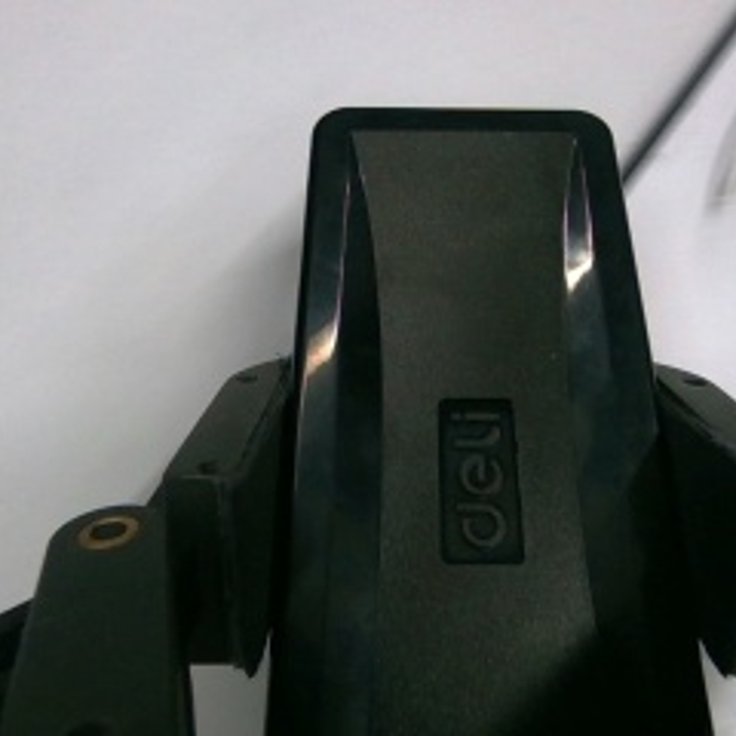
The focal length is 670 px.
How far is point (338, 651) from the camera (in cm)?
6.7
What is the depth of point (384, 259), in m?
0.088
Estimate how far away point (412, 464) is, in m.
0.076
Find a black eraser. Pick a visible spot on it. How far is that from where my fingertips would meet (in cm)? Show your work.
Where the fingertips would meet: pixel (465, 406), depth ≈ 11.2 cm
Black eraser: pixel (467, 400), depth ≈ 8.0 cm
Ahead = object depth - fingertip depth = 8.0 - 11.2 = -3.2 cm
Right of the fingertips ≈ -0.3 cm
Down from the fingertips ≈ -0.3 cm
Distance = sqrt(ahead^2 + right^2 + down^2) = sqrt((-3.2)^2 + (-0.3)^2 + (-0.3)^2) = 3.2 cm
